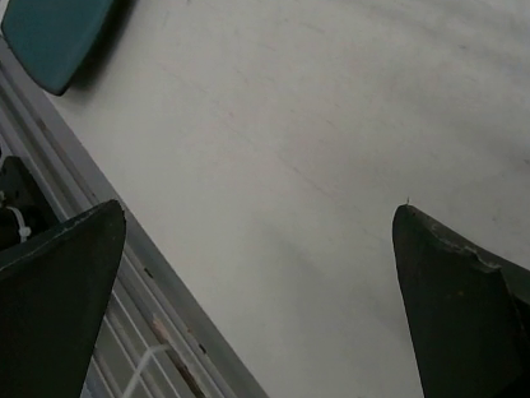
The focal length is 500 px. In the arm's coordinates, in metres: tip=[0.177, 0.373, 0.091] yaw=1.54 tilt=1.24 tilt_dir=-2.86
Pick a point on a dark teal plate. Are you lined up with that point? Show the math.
Dark teal plate: pixel (61, 8)
Spot straight below the gripper: (383, 235)
Error right in the picture ≈ -0.256 m
Error up in the picture ≈ 0.186 m
Picture right, in the arm's axes = (cos(yaw), sin(yaw)) = (cos(1.54), sin(1.54)) = (0.031, 1.000)
Picture up, in the arm's axes = (-sin(yaw), cos(yaw)) = (-1.000, 0.031)
Move = error right × picture right + error up × picture up = -0.256 × (0.031, 1.000) + 0.186 × (-1.000, 0.031) = (-0.194, -0.250) m
New position = tip + move = (0.177, 0.373) + (-0.194, -0.250) = (-0.017, 0.123) m
Distance to move = √((-0.194)² + (-0.250)²) = 0.316 m
Lined up (within 0.02 m)? 0.316 ≥ 0.02, so no
